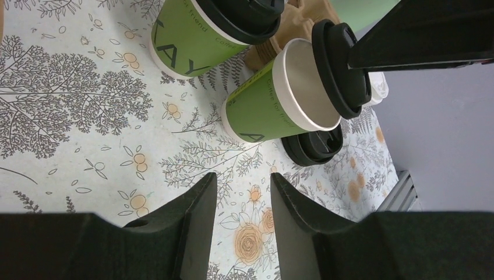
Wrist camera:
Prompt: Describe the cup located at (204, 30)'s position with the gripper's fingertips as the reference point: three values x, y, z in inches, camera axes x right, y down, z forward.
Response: (-1.2, -4.0, 1.4)

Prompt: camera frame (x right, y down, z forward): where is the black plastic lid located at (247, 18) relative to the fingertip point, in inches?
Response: (0.1, -4.1, 1.0)

